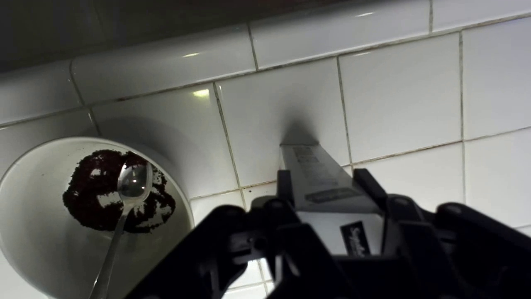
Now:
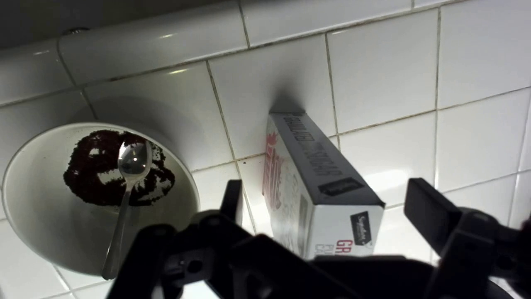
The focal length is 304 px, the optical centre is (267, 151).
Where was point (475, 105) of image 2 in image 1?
[507, 137]
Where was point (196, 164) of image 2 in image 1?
[199, 190]
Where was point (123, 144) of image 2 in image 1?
[125, 166]
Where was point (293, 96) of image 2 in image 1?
[303, 122]
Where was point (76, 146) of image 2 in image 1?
[78, 165]
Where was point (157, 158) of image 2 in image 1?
[158, 181]
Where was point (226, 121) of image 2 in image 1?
[232, 146]
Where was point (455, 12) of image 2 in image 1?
[479, 37]
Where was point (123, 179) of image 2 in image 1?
[121, 203]
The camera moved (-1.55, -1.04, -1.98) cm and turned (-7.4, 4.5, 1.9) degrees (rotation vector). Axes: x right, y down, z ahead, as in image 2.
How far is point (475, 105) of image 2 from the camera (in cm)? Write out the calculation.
Same point in image 1: (507, 137)
Lens distortion: small
Corrected for the turn = (507, 137) rotated by (7.4, -4.5, -1.9) degrees = (473, 92)
Parallax in y = 92 - 105 = -13 px
Pixels from centre = 92 - 151 = -59 px
Depth = (focal length * move down - pixels from centre * move ahead) / parallax = (304 * (-1.04) - (-59) * (-1.98)) / (-13) = (-316.16 - 116.82) / (-13) = -432.98 / (-13) = 33.3 cm
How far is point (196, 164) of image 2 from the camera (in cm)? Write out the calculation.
Same point in image 1: (199, 190)
Lens distortion: small
Corrected for the turn = (199, 190) rotated by (7.4, -4.5, -1.9) degrees = (175, 154)
Parallax in x = 175 - 196 = -21 px
Pixels from centre = 175 - 267 = -92 px
Depth = (focal length * move right - pixels from centre * move ahead) / parallax = (304 * (-1.55) - (-92) * (-1.98)) / (-21) = (-471.2 - 182.16) / (-21) = -653.36 / (-21) = 31.1 cm
